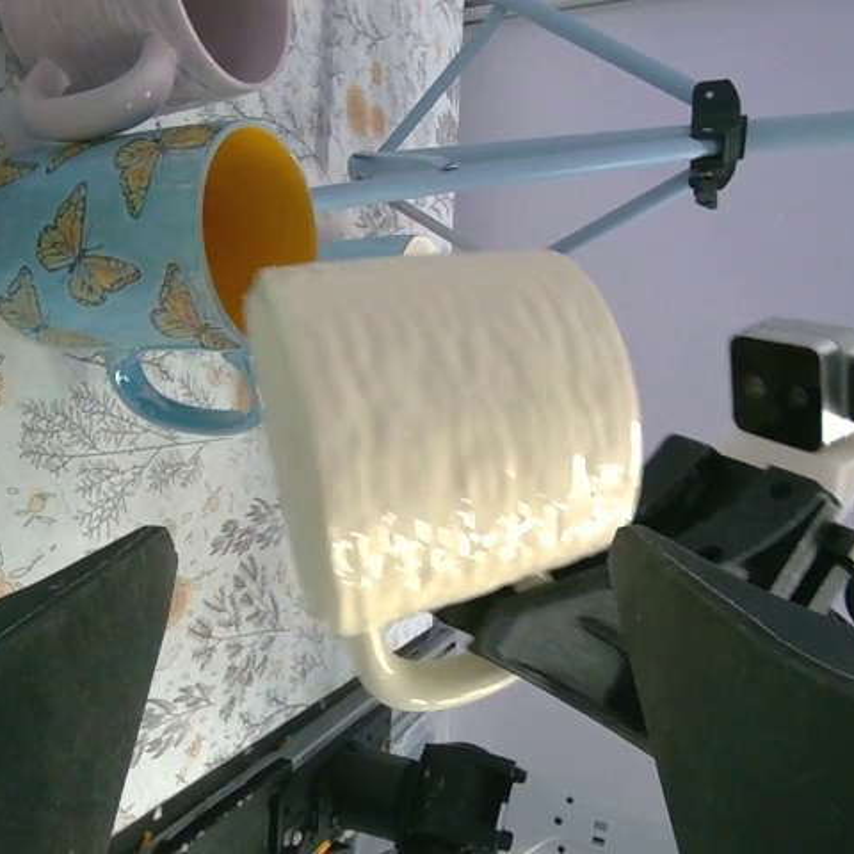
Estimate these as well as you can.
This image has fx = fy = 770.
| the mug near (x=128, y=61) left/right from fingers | 10.9 centimetres to the left |
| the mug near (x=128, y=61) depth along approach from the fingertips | 22.6 centimetres |
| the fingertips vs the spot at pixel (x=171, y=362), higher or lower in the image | lower |
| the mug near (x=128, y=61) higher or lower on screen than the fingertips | higher |
